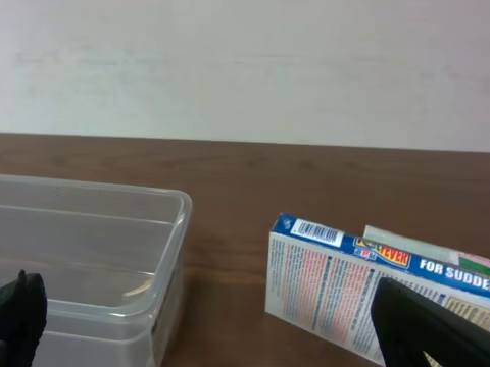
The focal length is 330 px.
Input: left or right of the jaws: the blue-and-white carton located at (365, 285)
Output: right
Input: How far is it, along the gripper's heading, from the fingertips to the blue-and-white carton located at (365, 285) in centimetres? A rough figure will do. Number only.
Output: 10
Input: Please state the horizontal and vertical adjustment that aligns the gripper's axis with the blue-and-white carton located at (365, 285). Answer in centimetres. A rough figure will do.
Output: right 10, then down 8
